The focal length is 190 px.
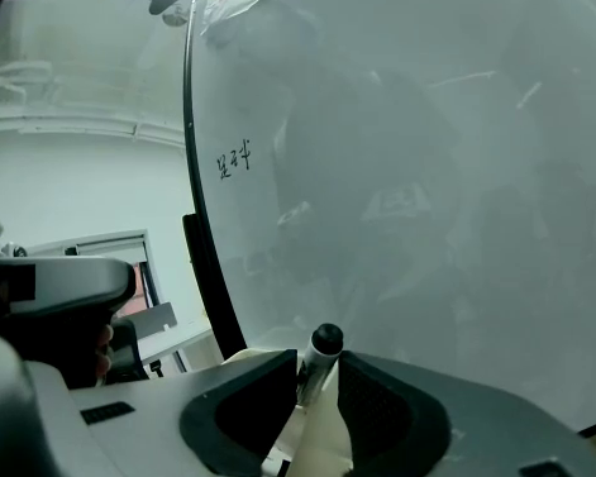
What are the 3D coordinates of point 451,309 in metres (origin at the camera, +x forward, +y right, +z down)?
(0.089, 0.092, 0.041)

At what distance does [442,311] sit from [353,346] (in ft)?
0.223

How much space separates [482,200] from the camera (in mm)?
79

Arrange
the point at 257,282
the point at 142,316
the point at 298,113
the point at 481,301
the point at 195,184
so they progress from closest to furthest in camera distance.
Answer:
1. the point at 481,301
2. the point at 298,113
3. the point at 257,282
4. the point at 195,184
5. the point at 142,316

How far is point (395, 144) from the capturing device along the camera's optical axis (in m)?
0.102

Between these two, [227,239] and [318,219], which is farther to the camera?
[227,239]

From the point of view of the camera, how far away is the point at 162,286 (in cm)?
173.5

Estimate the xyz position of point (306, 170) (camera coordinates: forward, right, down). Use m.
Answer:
(0.135, 0.006, -0.049)

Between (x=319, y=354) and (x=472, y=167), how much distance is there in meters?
0.133

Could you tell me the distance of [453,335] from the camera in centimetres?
8.7

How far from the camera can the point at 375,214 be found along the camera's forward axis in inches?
4.43

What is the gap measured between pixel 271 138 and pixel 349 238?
0.336 feet

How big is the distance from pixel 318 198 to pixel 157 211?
2387 millimetres

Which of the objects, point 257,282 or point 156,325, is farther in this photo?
point 156,325

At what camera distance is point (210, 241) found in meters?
0.203

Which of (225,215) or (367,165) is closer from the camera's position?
(367,165)

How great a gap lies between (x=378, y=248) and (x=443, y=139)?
7.7 centimetres

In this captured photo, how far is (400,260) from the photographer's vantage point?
0.347 ft

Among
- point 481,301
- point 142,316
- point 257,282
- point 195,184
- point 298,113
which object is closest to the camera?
point 481,301

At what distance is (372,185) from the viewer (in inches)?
4.41

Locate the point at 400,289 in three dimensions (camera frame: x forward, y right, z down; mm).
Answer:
(106, 64, 31)

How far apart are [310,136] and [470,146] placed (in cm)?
10.3

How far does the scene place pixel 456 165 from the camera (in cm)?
8.5
